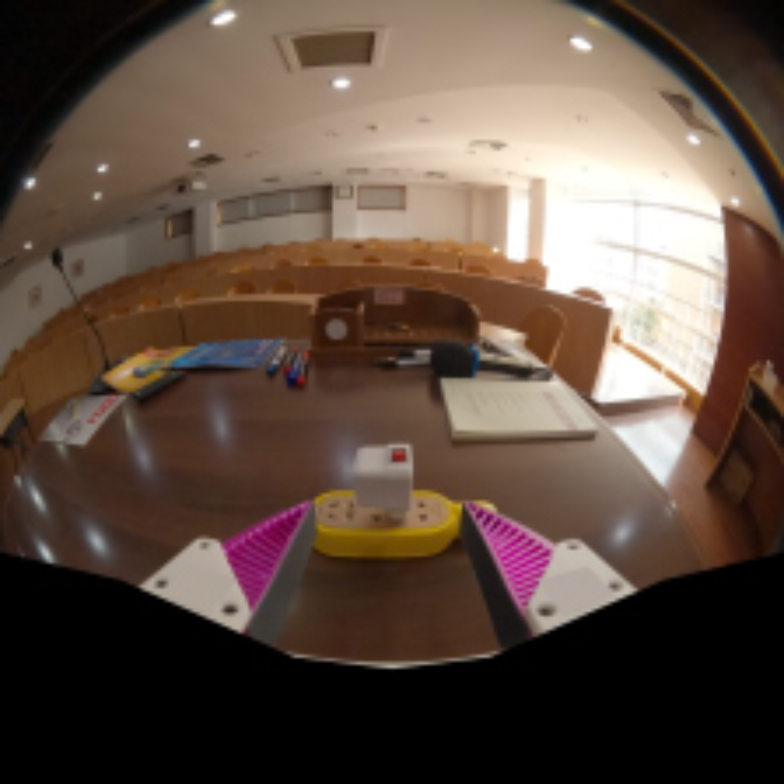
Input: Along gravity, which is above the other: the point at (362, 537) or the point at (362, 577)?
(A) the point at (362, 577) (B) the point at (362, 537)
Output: B
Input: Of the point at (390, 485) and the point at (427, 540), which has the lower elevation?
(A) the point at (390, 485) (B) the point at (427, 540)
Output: B
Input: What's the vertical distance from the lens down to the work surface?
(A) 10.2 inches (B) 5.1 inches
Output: A
